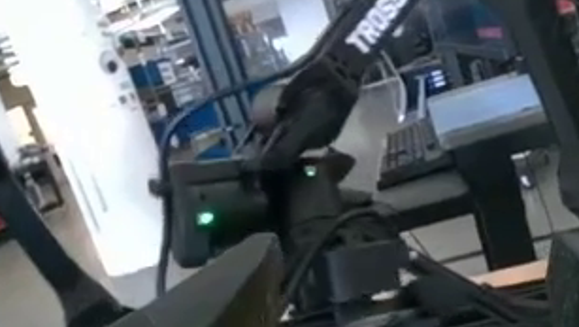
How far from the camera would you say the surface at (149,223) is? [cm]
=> Approximately 455.9cm
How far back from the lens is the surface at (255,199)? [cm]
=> Approximately 45.0cm
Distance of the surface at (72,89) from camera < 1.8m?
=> No
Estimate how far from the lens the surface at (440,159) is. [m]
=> Approximately 1.116m
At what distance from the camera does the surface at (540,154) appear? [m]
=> Approximately 1.000m
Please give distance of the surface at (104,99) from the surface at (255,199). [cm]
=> Approximately 415.7cm
